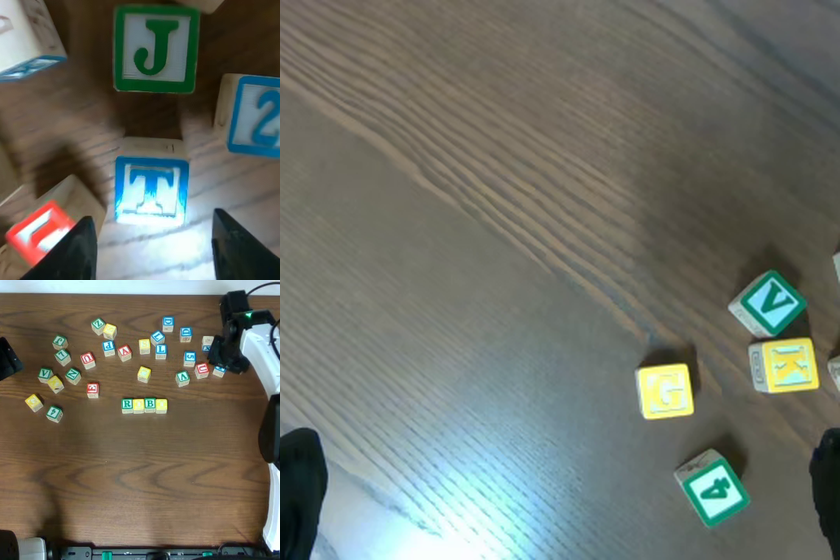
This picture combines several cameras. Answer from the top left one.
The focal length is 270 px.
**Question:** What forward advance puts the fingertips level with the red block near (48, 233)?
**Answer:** 1.7 cm.

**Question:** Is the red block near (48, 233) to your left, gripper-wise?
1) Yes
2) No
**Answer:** 1

